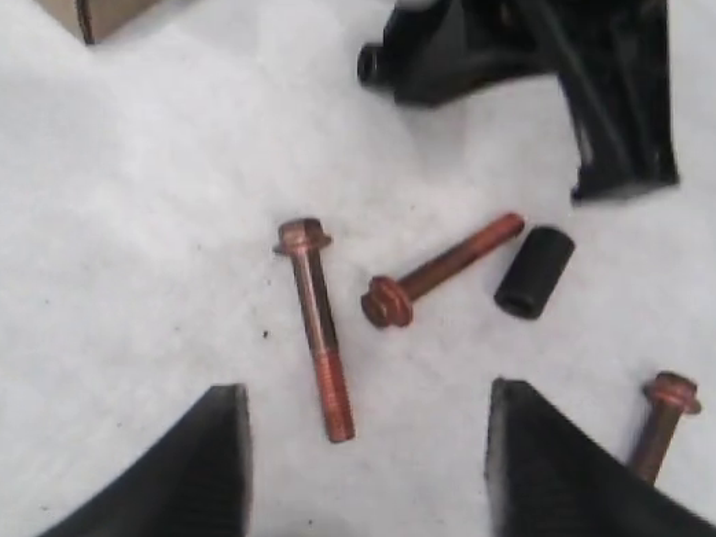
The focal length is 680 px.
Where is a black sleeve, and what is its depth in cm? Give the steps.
Position in the image: (533, 269)
Edges: (512, 315), (557, 230)
Size in the image = √((557 − 512)² + (315 − 230)²) = 96 px
Real size ≈ 3.3 cm
Depth = focal length × real size / size in the image = 680 × 3.3 / 96 = 23.4 cm
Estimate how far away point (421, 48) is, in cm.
20.7
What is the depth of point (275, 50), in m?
0.24
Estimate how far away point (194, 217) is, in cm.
21.3
